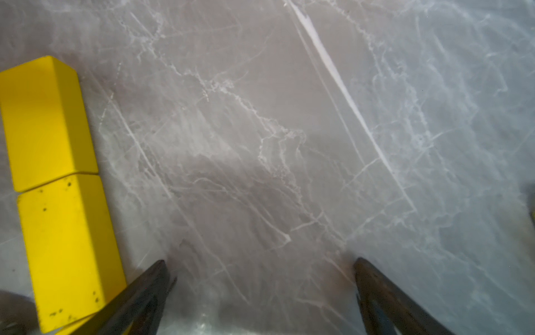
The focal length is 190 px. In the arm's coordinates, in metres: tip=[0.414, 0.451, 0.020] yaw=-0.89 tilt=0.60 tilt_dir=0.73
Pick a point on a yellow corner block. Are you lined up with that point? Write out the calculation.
Yellow corner block: pixel (77, 274)
Where the gripper would land if lowered vertically: (263, 266)
Offset right in the picture ≈ -0.086 m
Offset up in the picture ≈ 0.000 m
Picture right, in the arm's axes = (cos(yaw), sin(yaw)) = (cos(-0.89), sin(-0.89)) = (0.629, -0.777)
Picture up, in the arm's axes = (-sin(yaw), cos(yaw)) = (0.777, 0.629)
Move = offset right * picture right + offset up * picture up = -0.086 * (0.629, -0.777) + 0.000 * (0.777, 0.629) = (-0.054, 0.067) m
Goal = tip + move = (0.414, 0.451) + (-0.054, 0.067) = (0.360, 0.518) m
Distance to move = sqrt((-0.054)^2 + 0.067^2) = 0.086 m
Lined up (within 0.02 m)? 0.086 >= 0.02, so no
